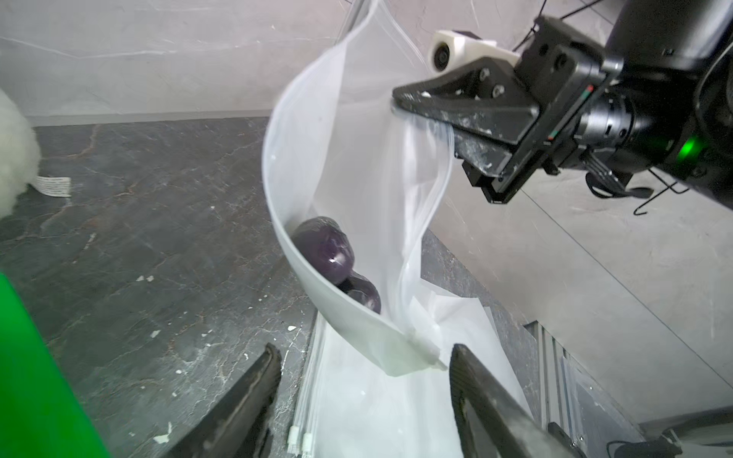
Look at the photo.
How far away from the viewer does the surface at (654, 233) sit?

It's 451 millimeters away.

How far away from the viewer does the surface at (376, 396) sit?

It's 292 millimeters away.

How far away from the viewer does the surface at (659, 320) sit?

It's 486 millimeters away.

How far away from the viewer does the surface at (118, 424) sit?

It's 186 millimeters away.

